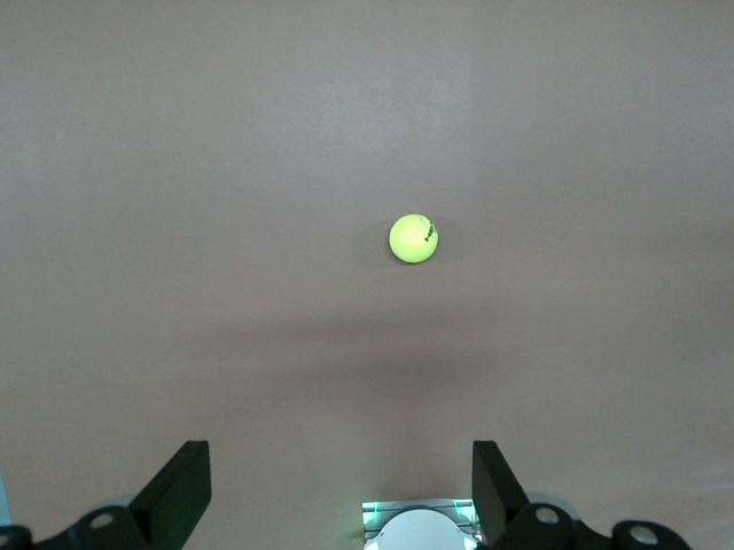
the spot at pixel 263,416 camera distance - 648mm
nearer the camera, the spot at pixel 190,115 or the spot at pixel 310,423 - the spot at pixel 190,115
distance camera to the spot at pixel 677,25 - 538mm
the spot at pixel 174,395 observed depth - 641mm
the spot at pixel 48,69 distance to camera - 556mm
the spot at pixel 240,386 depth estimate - 638mm
